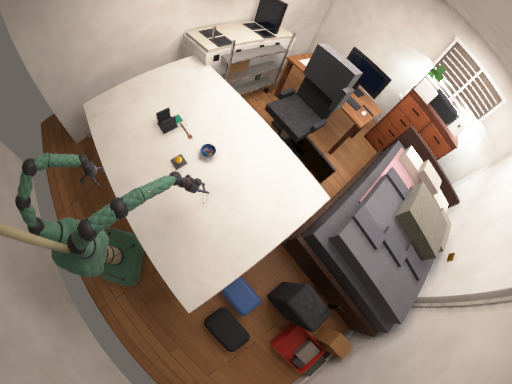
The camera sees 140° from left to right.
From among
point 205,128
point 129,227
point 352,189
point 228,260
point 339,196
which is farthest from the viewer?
point 339,196

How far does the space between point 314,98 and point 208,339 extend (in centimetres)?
279.2

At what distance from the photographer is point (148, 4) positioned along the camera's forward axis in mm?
1277

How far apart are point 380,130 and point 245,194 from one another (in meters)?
2.654

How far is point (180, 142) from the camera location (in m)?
1.563

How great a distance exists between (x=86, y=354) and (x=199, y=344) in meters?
1.167

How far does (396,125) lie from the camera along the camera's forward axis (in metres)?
2.567

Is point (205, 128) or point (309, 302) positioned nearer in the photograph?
point (309, 302)

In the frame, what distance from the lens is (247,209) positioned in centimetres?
149.3

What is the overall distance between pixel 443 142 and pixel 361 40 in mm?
2256

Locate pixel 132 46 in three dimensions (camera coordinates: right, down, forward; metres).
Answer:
(-1.335, -1.573, 1.601)

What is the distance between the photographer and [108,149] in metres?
1.396

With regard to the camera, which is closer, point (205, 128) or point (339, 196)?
point (205, 128)

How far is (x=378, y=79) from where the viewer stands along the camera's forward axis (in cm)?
200.2

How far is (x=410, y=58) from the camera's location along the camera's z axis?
2249 mm

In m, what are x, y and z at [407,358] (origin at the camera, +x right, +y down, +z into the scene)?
(1.280, 1.407, 1.029)

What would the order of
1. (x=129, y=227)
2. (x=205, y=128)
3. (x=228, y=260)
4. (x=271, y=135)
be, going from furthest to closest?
(x=129, y=227) > (x=271, y=135) > (x=205, y=128) > (x=228, y=260)

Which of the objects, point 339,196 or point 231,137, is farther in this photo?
point 339,196

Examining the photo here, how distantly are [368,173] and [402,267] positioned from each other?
1.130 metres

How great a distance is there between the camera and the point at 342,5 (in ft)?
8.146

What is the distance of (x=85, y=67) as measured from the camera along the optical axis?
4.508ft

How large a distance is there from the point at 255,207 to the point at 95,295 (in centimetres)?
192.4

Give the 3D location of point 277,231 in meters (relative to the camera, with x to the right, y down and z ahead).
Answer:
(0.155, 0.284, 1.483)
